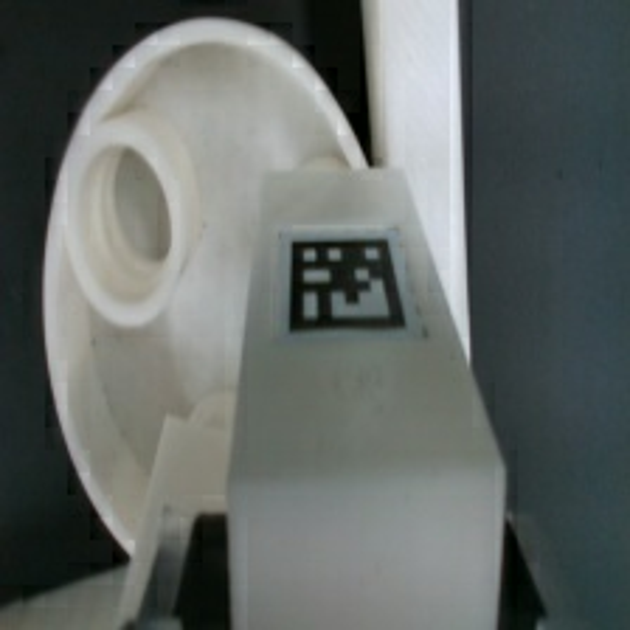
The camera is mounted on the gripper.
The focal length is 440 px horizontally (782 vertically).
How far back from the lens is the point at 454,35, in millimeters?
118mm
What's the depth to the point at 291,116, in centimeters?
13.6cm
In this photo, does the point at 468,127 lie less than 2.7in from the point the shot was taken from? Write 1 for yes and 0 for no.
0
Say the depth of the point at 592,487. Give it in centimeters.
18.3cm
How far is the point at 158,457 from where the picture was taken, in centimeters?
12.5cm
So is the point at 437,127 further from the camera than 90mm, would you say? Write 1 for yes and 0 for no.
1
